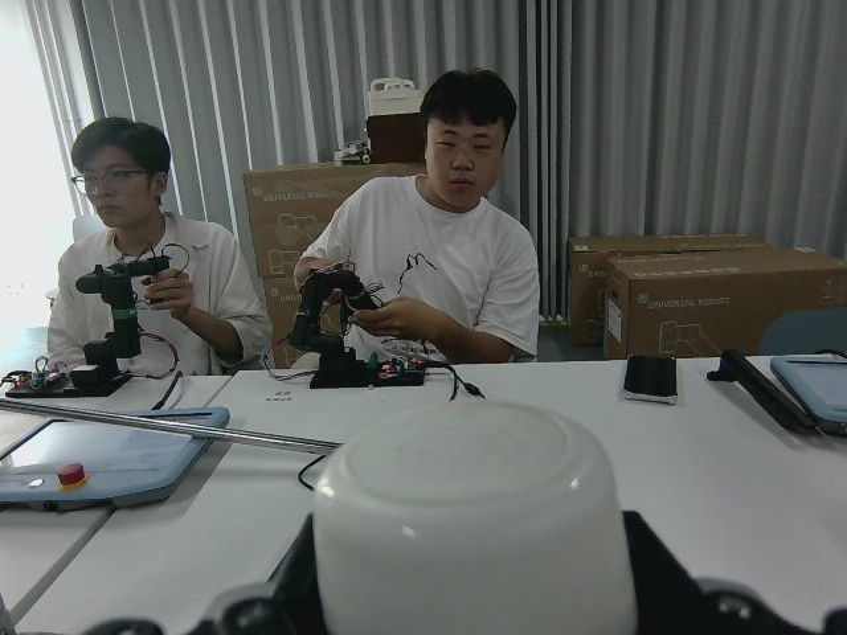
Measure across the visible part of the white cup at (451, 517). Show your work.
Physical size: about 5.8 cm
Edge pixels: (314, 517), (622, 517)
Size in pixels = 622 - 314 = 308 px
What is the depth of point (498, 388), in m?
1.017
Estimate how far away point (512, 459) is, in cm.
11.4
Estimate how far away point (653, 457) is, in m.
0.797
